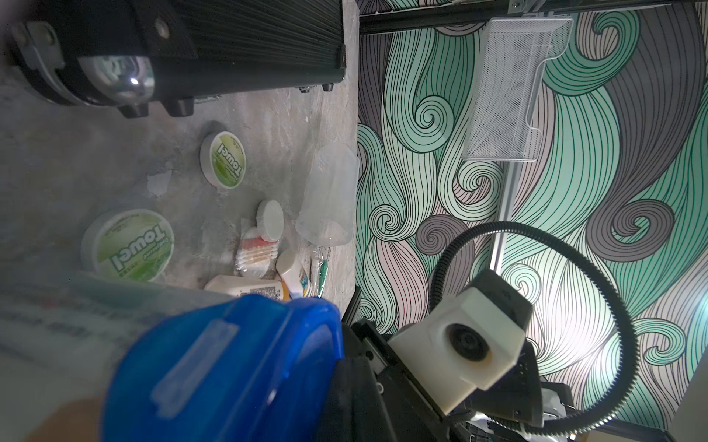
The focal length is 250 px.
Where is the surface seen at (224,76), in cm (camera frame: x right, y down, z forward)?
(-6.8, -7.7, 13.5)

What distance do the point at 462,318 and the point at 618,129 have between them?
801mm

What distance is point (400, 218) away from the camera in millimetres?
778

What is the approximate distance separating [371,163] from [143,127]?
0.640 m

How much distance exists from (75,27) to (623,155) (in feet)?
3.050

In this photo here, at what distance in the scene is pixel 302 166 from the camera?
1.186ft

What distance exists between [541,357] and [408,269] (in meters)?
0.489

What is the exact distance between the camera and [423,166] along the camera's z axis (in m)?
0.721

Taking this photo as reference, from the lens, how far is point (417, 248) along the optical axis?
2.596ft

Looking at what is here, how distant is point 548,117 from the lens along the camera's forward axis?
2.030 ft

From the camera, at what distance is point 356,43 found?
1.916 ft

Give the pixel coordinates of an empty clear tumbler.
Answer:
(329, 199)

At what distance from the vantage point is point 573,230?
0.674m

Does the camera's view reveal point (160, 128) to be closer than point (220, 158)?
Yes

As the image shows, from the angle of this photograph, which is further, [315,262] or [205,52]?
[315,262]

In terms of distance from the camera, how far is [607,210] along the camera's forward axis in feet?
2.107

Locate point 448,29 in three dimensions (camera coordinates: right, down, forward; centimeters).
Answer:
(24.8, -45.8, 61.6)

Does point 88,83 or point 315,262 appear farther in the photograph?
point 315,262
